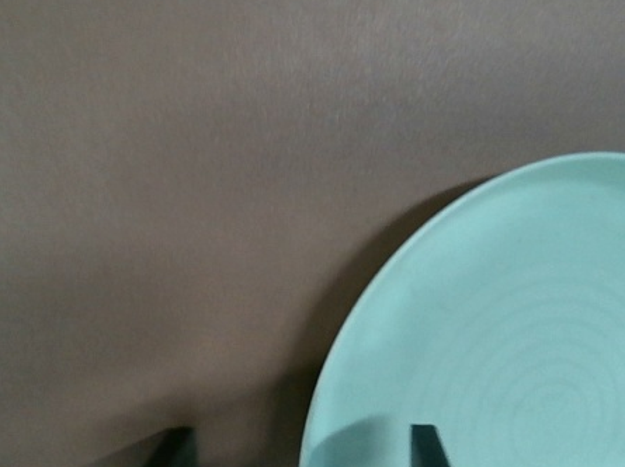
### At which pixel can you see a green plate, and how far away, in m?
(559, 340), 0.175 m

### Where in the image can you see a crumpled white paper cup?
No crumpled white paper cup in view.

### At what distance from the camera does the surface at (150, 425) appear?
~0.148 m.

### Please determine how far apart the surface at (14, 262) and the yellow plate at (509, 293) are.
No yellow plate in this image.

